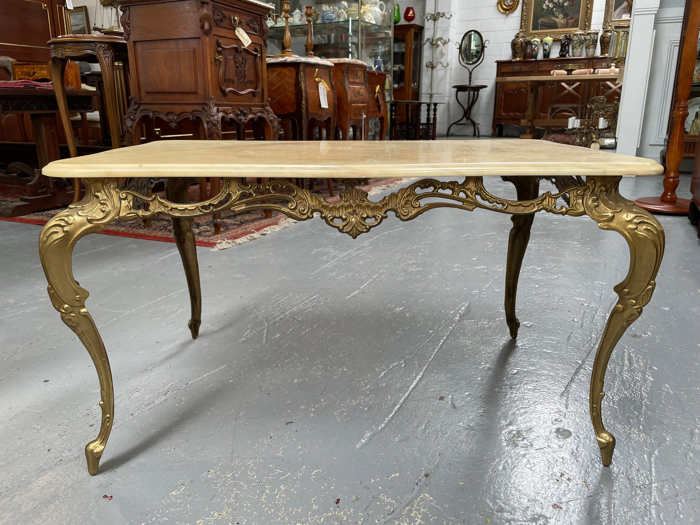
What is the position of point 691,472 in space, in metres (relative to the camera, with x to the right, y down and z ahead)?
(0.71, 0.44, 1.08)

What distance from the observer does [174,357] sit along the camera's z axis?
1.58 m

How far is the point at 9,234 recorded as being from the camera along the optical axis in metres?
3.01

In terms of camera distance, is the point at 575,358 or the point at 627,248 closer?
the point at 575,358

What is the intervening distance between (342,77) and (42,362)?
10.7 feet

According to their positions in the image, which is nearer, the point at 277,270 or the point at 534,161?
the point at 534,161

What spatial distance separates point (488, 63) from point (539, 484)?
9206mm

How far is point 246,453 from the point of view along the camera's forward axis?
1151 millimetres

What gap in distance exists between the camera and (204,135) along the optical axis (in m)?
2.77

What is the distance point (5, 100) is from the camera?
10.9 ft

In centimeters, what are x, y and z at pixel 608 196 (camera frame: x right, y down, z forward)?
(51, -13, 102)

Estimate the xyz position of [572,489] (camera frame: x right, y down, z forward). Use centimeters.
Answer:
(45, 46, 104)

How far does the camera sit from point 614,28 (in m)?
5.70

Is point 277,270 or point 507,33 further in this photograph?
point 507,33

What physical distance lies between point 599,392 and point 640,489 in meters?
0.20

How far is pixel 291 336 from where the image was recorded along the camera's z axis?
5.69 ft

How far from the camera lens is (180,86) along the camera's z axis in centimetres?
279

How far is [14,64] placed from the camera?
4.94 m

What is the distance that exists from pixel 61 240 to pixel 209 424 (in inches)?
21.7

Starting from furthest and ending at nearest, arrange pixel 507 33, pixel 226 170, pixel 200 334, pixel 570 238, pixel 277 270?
pixel 507 33 > pixel 570 238 > pixel 277 270 > pixel 200 334 > pixel 226 170

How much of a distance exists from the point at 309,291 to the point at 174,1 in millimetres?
1708

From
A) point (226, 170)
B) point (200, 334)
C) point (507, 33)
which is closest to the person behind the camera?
point (226, 170)

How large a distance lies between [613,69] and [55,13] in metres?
7.94
